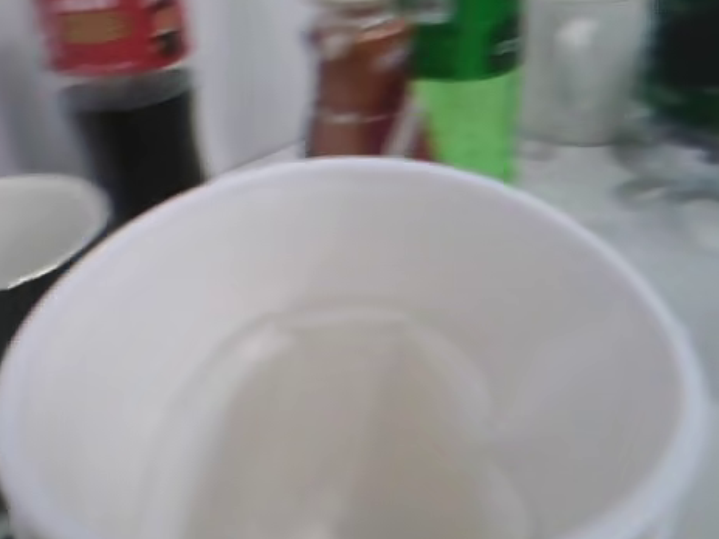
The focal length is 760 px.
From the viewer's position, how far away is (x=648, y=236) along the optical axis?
1.249 ft

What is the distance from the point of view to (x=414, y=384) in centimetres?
11.3

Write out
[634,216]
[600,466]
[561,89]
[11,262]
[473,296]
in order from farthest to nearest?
[561,89]
[634,216]
[11,262]
[473,296]
[600,466]

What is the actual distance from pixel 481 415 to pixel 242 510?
0.123ft

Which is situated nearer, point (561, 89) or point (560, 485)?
point (560, 485)

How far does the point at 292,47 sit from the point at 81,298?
1.399 feet

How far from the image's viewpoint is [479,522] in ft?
0.349

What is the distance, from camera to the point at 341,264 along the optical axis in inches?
4.35

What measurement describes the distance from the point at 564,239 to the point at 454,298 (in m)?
0.019

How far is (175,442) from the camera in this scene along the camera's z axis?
10.3cm

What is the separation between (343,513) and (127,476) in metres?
0.038

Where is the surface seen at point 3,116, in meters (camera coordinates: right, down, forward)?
(-0.180, -0.077, 0.375)

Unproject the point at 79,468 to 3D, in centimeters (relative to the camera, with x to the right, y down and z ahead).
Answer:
(-3.1, 2.2, 8.3)

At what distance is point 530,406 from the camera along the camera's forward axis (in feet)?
0.325

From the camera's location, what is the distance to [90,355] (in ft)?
0.292

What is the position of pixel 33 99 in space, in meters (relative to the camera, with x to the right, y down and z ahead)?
(-0.168, -0.087, 0.382)

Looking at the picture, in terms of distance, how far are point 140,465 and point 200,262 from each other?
1.08 inches

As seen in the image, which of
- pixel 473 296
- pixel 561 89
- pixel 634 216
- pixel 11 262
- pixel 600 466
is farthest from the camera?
pixel 561 89

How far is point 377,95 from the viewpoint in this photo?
26.0 centimetres

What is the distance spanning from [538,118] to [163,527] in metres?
0.438

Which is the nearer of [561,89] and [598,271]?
[598,271]

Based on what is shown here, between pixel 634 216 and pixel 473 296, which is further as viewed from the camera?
pixel 634 216

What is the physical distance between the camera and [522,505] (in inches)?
3.68
